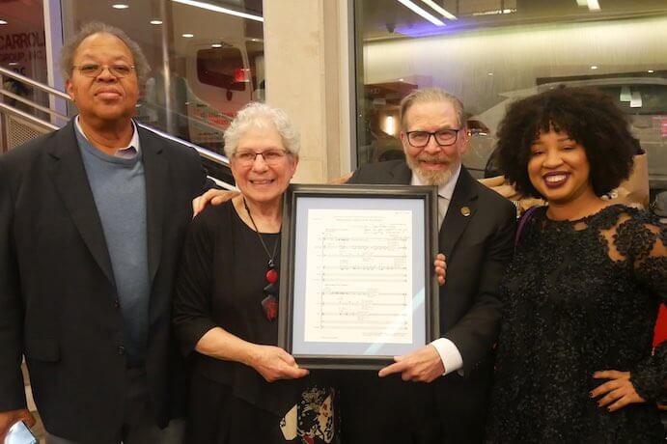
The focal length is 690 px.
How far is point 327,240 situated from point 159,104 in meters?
4.88

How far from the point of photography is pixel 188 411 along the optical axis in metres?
2.49

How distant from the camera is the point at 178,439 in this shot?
102 inches

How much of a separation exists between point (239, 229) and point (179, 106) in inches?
183

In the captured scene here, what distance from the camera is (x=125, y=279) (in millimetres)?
2432

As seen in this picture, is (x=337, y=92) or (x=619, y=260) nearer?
(x=619, y=260)

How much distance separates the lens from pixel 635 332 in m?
2.10

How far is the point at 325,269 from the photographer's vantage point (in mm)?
2324

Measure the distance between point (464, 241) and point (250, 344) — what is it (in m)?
0.81

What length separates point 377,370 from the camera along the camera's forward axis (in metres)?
2.23

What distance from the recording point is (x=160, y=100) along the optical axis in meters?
6.77

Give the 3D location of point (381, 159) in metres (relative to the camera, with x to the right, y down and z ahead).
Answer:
(0.38, -0.49, 5.43)

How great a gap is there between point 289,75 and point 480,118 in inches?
56.6

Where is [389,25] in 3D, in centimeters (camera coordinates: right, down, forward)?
(44, -155, 545)

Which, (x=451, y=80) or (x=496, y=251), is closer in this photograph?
(x=496, y=251)

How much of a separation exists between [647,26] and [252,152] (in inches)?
138

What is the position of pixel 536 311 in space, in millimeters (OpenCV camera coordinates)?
(647, 285, 2207)

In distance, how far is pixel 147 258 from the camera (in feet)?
8.06

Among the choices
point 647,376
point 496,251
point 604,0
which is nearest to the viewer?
point 647,376

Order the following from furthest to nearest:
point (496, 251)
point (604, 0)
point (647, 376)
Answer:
point (604, 0), point (496, 251), point (647, 376)

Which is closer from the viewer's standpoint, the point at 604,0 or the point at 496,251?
the point at 496,251

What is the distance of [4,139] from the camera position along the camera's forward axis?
20.1 ft

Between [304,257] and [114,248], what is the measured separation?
681 mm
